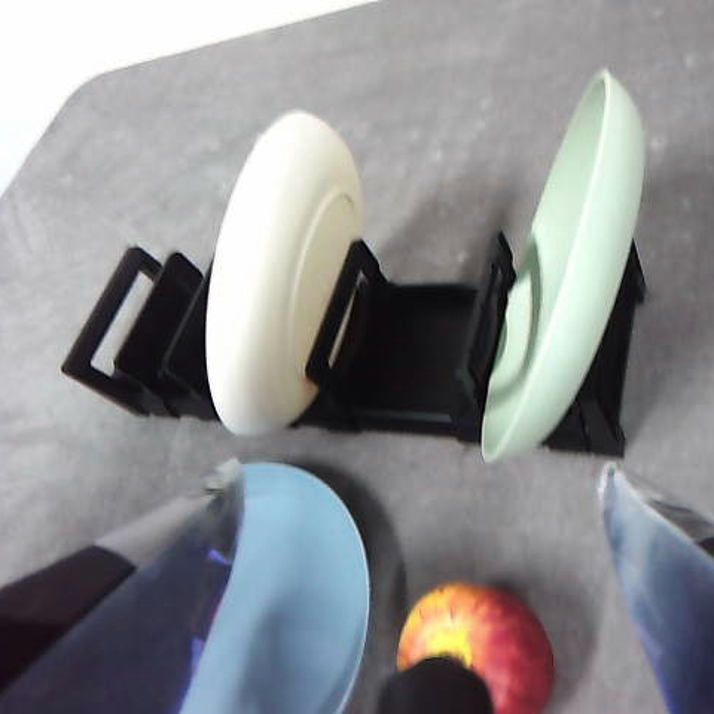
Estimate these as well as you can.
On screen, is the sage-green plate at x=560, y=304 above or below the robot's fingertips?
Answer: In the shot, the sage-green plate at x=560, y=304 is above the robot's fingertips.
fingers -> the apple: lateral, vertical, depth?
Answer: 0.024 meters right, 0.151 meters down and 0.123 meters forward in the gripper frame.
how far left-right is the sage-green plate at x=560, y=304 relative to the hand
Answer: Approximately 0.051 meters right.
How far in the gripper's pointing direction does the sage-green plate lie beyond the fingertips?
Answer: Estimated 0.125 meters.
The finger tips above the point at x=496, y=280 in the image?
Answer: No.
